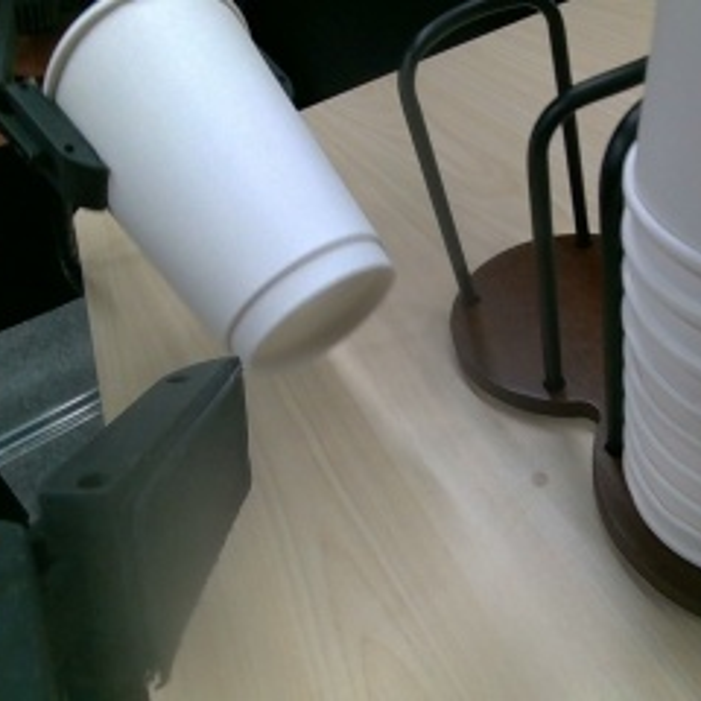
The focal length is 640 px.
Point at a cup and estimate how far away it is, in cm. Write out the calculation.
Position in the image: (232, 202)
Opposite edges: (125, 229), (299, 120)
Span in the image = √((299 − 125)² + (229 − 120)²) = 205 px
True span ≈ 6.6 cm
Distance = focal length × true span / span in the image = 640 × 6.6 / 205 = 20.6 cm
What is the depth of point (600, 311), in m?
0.274
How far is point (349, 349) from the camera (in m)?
0.307
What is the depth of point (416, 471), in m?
0.249
